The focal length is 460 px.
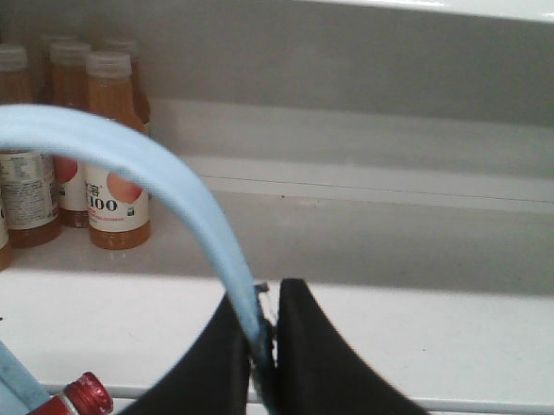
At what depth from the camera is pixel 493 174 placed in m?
0.656

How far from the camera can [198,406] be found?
66 mm

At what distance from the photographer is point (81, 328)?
398mm

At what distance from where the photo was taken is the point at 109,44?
538mm

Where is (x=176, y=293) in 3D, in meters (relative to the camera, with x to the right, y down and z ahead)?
(-0.097, 0.083, 0.449)

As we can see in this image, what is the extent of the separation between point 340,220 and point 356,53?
0.705 ft

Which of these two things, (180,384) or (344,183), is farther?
(344,183)

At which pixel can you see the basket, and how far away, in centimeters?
(135, 154), 9.3 centimeters

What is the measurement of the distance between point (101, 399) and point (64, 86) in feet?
1.242

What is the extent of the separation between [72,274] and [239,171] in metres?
0.266

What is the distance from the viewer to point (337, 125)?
0.623 meters

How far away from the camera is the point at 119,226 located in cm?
49.4

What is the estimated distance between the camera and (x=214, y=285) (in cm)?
46.8

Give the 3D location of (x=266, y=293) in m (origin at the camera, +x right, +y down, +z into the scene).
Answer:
(-0.010, 0.083, 0.446)

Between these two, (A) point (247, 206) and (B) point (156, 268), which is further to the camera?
(A) point (247, 206)

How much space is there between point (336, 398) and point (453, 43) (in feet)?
1.939

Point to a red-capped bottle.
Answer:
(70, 413)

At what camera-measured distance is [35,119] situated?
90 mm

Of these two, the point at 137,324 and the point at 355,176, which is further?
the point at 355,176
